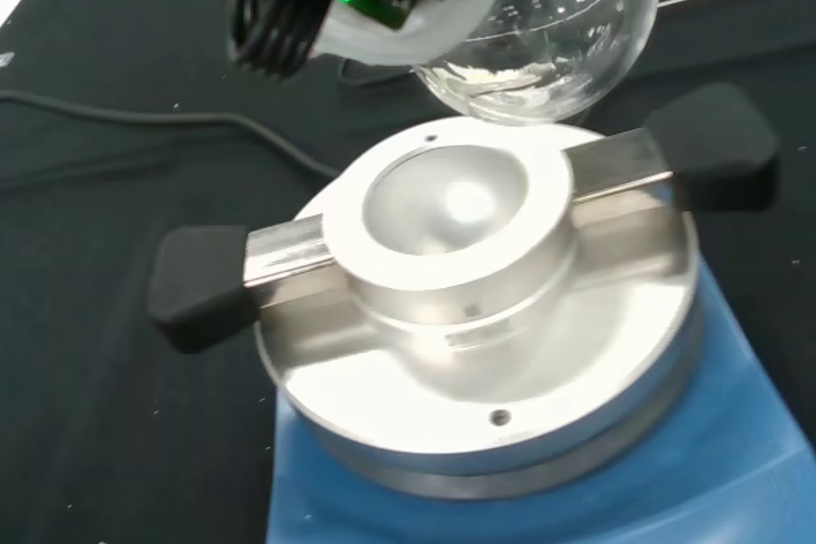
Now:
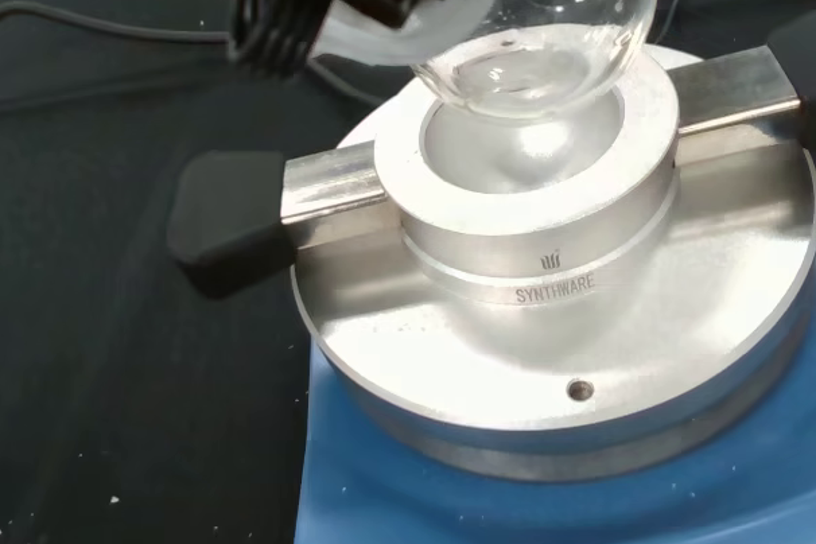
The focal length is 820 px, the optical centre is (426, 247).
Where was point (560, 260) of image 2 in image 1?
[481, 309]
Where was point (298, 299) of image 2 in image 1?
[262, 352]
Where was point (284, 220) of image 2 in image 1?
[247, 283]
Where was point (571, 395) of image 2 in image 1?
[494, 422]
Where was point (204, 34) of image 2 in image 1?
[176, 116]
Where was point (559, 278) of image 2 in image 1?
[481, 324]
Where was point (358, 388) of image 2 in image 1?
[316, 426]
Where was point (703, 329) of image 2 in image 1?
[600, 361]
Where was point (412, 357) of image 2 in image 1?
[361, 397]
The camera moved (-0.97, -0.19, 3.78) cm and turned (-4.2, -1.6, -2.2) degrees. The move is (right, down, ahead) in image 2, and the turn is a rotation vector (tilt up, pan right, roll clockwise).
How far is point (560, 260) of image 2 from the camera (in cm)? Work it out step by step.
In image 1: (481, 309)
Lens distortion: small
Corrected for the turn = (481, 309) rotated by (4.2, 1.6, 2.2) degrees = (503, 251)
Disparity in x = 503 - 560 = -57 px
Pixels from centre = 503 - 426 = 77 px
Depth = (focal length * move right - pixels from centre * move ahead) / disparity = (820 * (-0.97) - 77 * 3.78) / (-57) = (-795.4 - 291.06) / (-57) = -1086.46 / (-57) = 19.1 cm
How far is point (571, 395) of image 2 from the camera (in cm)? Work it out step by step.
In image 1: (494, 422)
Lens distortion: small
Corrected for the turn = (494, 422) rotated by (4.2, 1.6, 2.2) degrees = (511, 363)
Disparity in x = 511 - 571 = -60 px
Pixels from centre = 511 - 426 = 85 px
Depth = (focal length * move right - pixels from centre * move ahead) / disparity = (820 * (-0.97) - 85 * 3.78) / (-60) = (-795.4 - 321.3) / (-60) = -1116.7 / (-60) = 18.6 cm
